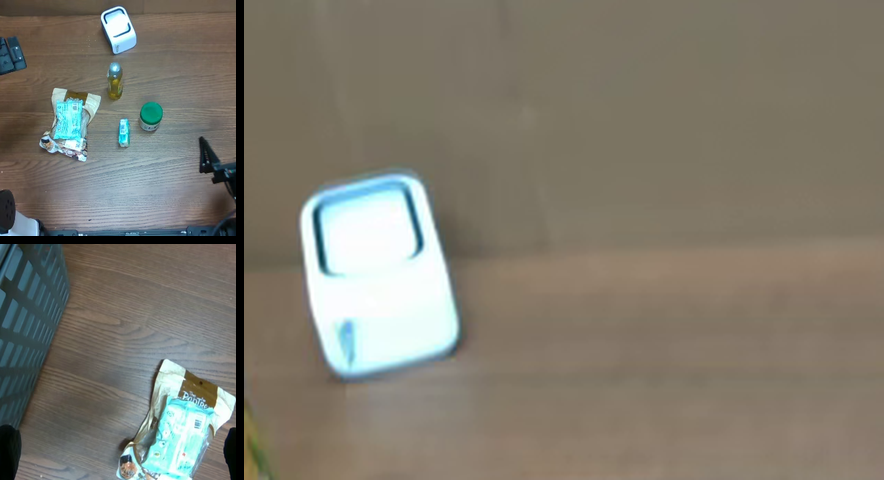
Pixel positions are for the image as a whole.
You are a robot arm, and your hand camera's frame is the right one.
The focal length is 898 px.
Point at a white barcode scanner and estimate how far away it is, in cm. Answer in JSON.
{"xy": [380, 274], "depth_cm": 58.0}
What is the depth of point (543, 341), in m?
0.60
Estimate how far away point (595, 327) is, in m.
0.60
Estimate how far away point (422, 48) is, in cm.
65.7
